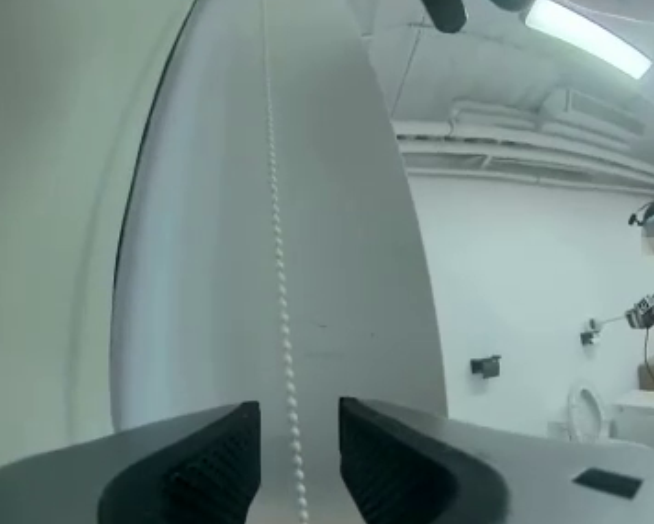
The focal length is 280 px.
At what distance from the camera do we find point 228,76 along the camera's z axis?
250mm

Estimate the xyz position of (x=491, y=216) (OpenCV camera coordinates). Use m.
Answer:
(1.291, -0.362, 2.042)

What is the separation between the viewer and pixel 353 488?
86mm

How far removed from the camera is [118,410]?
144 millimetres

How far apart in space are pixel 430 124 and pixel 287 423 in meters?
1.923

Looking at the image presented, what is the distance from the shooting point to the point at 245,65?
0.257m

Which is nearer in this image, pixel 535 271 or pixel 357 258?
pixel 357 258

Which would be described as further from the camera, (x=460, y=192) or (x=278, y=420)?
(x=460, y=192)

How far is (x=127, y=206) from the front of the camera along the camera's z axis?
192mm

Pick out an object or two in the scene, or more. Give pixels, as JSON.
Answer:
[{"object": "chain", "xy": [278, 245]}]

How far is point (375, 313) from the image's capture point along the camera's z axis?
182 millimetres

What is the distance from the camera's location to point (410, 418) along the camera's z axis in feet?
0.252

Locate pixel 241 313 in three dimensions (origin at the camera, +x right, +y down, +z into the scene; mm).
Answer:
(-56, 34, 176)

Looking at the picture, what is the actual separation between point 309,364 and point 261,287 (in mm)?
60

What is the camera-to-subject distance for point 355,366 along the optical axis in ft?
0.557

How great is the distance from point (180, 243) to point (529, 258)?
2.443 m

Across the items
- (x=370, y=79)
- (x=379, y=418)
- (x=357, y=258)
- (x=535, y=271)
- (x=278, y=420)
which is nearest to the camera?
(x=379, y=418)

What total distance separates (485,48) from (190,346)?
221.4 cm
